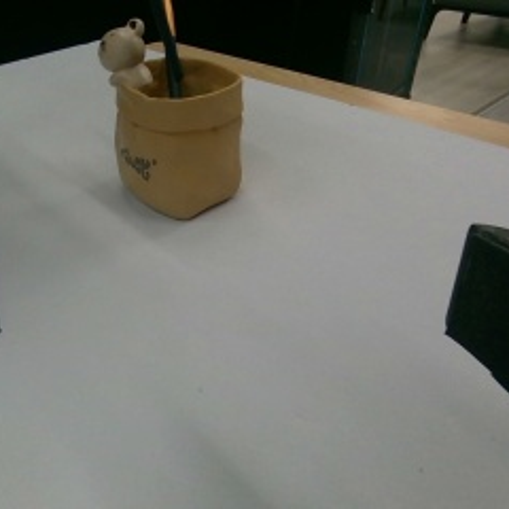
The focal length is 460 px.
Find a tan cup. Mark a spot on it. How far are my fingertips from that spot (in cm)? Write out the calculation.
Where the fingertips would meet: pixel (232, 281), depth ≈ 11.2 cm
Tan cup: pixel (177, 132), depth ≈ 24.9 cm
Ahead = object depth - fingertip depth = 24.9 - 11.2 = 13.7 cm
Right of the fingertips ≈ -1.9 cm
Down from the fingertips ≈ -7.2 cm
Total distance = √(ahead² + right² + down²) = √(13.7² + (-1.9)² + (-7.2)²) = 15.6 cm
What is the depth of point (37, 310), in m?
0.231
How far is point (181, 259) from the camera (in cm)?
25.7
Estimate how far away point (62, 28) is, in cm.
127.7
